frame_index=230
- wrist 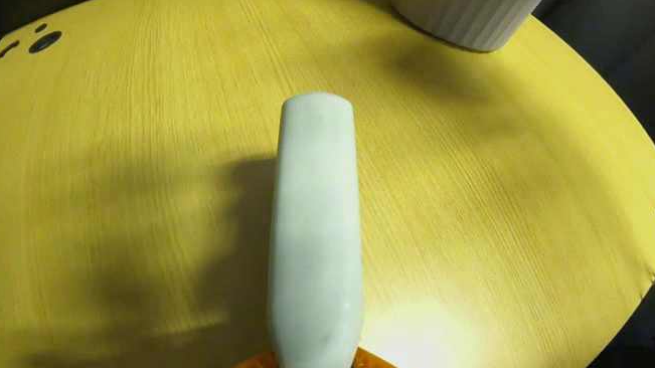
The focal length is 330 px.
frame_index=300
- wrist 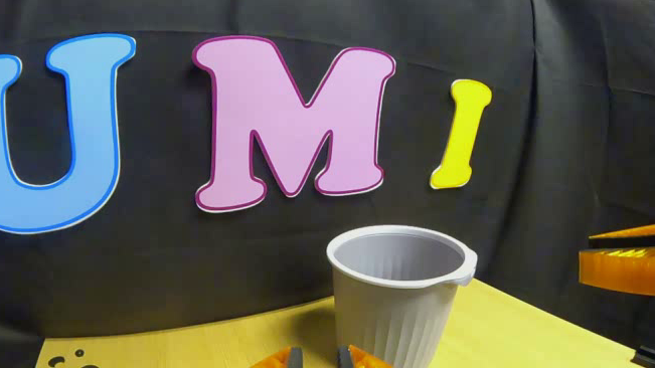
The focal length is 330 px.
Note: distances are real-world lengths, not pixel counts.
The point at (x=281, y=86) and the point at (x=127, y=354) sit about 584 mm from each other.
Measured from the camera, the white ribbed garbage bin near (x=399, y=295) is 358 mm away.
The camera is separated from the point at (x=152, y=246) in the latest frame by 439 mm.
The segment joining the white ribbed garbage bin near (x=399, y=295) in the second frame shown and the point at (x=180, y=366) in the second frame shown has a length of 388 mm.
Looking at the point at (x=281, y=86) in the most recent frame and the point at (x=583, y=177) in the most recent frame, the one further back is the point at (x=583, y=177) in the most recent frame.
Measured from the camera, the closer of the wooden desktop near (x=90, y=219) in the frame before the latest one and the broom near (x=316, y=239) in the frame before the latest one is the broom.
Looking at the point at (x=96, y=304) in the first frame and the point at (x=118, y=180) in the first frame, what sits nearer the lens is the point at (x=96, y=304) in the first frame.
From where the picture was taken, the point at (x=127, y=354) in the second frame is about 416 mm away.
